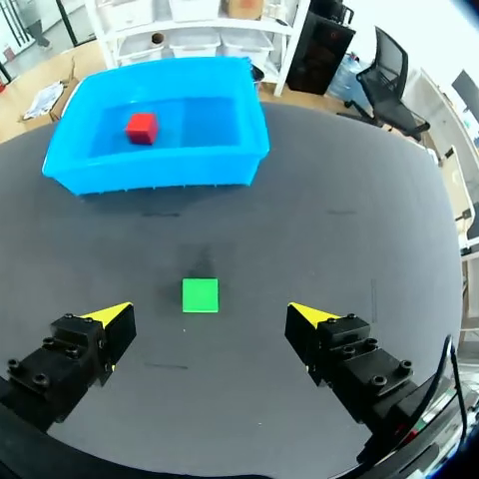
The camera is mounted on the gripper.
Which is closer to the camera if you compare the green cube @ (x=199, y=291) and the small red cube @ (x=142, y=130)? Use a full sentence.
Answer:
Of the green cube @ (x=199, y=291) and the small red cube @ (x=142, y=130), the one in front from the camera's view is the green cube.
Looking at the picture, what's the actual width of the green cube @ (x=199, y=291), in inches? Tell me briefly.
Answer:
The true width of the green cube @ (x=199, y=291) is 1.1 in.
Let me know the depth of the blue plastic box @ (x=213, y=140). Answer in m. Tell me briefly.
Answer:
The blue plastic box @ (x=213, y=140) sits 0.240 m from the camera.
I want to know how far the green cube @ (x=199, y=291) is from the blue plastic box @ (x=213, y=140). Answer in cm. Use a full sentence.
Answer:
The estimated distance from the blue plastic box @ (x=213, y=140) to the green cube @ (x=199, y=291) is 17.7 cm.
